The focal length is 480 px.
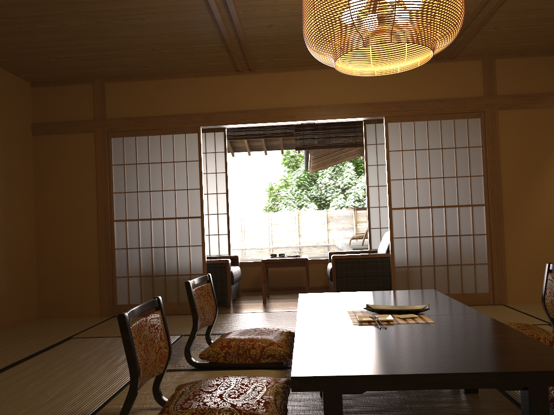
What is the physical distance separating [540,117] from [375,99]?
1.64 m

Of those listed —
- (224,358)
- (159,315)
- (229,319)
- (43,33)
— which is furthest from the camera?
(229,319)

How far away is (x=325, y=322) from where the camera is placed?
2477 millimetres

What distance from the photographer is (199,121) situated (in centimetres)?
497

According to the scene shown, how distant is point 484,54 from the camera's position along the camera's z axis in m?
4.78

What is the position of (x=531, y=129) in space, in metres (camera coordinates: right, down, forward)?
(2.54, -0.87, 4.78)

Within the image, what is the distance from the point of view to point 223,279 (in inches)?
208

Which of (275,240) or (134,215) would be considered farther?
(275,240)

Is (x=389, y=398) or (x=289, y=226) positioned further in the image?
(x=289, y=226)

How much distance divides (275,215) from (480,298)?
823 centimetres

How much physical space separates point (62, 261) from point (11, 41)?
220 cm

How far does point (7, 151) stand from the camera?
4645 mm

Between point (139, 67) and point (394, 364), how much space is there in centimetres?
406

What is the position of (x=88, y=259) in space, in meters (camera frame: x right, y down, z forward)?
(-1.97, 0.45, 5.03)

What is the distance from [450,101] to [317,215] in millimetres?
7933

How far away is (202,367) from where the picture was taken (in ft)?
9.81

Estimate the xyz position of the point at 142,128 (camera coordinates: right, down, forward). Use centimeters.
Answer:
(-141, -93, 501)

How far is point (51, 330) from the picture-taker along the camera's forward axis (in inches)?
173

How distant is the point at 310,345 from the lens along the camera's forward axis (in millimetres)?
2028

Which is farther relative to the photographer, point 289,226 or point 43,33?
point 289,226

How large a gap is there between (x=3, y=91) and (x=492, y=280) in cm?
513

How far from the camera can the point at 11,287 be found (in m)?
4.61

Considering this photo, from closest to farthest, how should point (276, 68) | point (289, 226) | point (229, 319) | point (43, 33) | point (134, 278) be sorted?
point (43, 33) < point (229, 319) < point (276, 68) < point (134, 278) < point (289, 226)
